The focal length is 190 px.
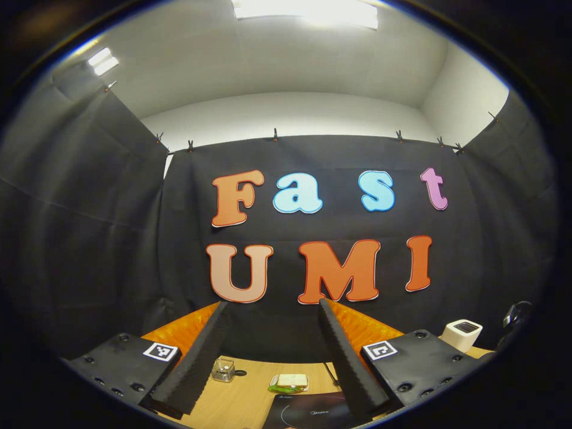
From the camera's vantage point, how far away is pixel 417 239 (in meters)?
0.68

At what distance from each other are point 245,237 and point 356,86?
1.97 meters

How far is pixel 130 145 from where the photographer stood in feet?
2.00

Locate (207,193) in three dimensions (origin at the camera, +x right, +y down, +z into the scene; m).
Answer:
(-0.369, -0.112, 0.844)

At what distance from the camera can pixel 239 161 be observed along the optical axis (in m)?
0.89

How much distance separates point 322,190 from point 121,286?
0.94 metres

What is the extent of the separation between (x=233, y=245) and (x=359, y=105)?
1823 mm

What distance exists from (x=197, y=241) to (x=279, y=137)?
71.1cm

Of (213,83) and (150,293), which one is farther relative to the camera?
(213,83)

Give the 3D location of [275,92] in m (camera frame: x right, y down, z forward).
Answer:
(-0.075, -1.491, 1.650)

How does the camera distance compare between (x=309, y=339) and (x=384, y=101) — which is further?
(x=384, y=101)

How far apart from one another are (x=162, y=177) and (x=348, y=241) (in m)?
1.02

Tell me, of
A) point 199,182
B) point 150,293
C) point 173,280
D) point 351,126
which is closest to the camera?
point 150,293

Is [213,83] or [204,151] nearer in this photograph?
[204,151]

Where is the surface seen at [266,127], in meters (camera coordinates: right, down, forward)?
(-0.155, -0.848, 1.470)

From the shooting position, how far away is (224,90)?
1.56 metres

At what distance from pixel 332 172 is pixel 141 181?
89.6cm

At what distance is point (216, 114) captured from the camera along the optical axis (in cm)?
159.5

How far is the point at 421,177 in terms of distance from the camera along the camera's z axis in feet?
2.50

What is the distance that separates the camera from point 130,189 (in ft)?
2.03

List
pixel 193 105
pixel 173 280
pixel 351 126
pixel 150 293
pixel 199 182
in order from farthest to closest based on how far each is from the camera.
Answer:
pixel 193 105
pixel 351 126
pixel 199 182
pixel 173 280
pixel 150 293

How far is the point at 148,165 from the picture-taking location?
759 millimetres

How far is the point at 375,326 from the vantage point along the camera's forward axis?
8.9 centimetres
